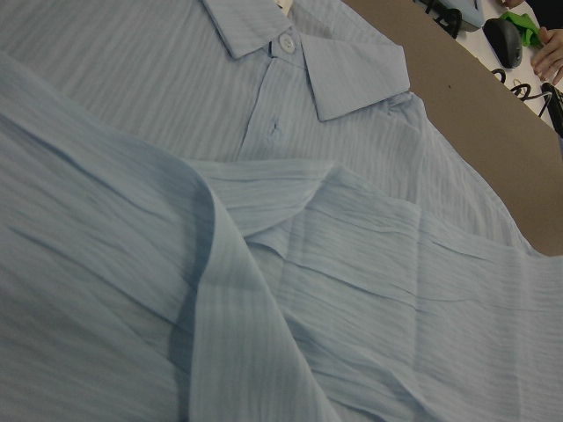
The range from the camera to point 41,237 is 14.0 centimeters.
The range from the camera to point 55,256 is 14.1 centimeters.
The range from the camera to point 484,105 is 40.6 centimeters.
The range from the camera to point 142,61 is 19.5 centimeters.
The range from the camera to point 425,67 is 36.3 centimeters.
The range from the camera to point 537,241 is 37.1 centimeters.
